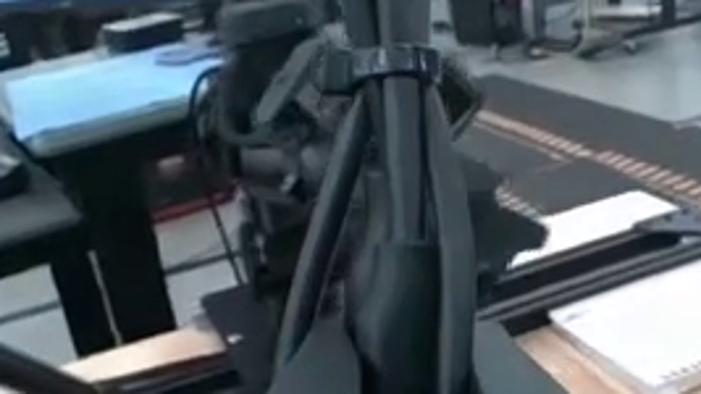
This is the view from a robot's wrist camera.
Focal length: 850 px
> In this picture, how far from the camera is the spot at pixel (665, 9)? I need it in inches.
approx. 214.9 in
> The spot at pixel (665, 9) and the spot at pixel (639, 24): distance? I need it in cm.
approx. 18.5 cm
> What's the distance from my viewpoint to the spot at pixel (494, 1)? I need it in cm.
approx. 576.9 cm
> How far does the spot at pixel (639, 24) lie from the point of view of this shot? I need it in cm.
approx. 546.5 cm
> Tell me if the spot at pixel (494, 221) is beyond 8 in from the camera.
yes
